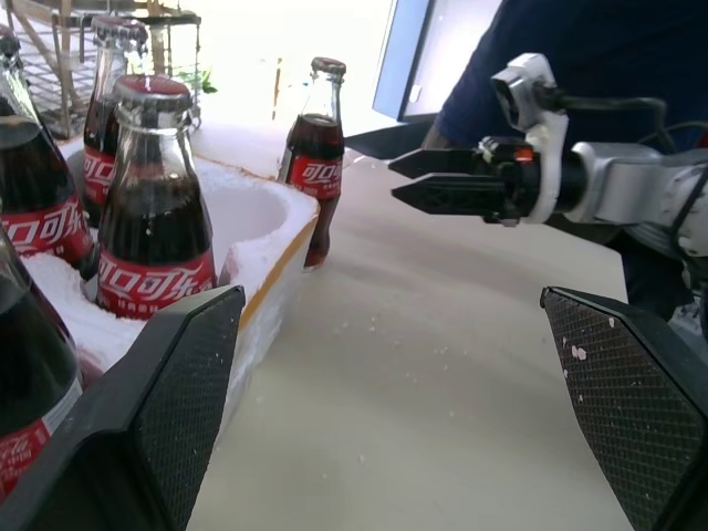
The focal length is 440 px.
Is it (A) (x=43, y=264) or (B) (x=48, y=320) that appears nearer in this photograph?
(B) (x=48, y=320)

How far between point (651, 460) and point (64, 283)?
220mm

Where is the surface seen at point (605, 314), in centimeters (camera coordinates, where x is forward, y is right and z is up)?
(7.8, 4.5, -0.9)

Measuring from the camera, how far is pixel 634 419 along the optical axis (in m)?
0.07

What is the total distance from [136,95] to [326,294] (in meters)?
0.25

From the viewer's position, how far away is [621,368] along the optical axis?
0.240 feet

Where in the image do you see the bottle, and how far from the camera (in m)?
(156, 221), 0.188 m

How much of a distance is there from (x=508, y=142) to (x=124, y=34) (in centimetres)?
26.6

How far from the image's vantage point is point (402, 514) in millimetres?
239

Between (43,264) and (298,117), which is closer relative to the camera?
(43,264)

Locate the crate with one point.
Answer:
(260,237)

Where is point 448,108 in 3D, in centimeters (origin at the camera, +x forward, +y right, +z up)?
(77.8, 16.9, 28.2)

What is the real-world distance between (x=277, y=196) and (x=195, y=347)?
0.786ft

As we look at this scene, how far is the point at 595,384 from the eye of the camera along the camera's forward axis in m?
0.08

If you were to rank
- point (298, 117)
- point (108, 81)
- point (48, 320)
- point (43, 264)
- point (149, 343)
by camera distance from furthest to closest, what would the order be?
point (298, 117)
point (108, 81)
point (43, 264)
point (48, 320)
point (149, 343)

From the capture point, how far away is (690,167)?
0.30 metres

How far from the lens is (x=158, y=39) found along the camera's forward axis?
0.53 m

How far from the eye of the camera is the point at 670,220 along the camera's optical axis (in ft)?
1.02

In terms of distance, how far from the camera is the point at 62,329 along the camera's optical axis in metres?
0.13
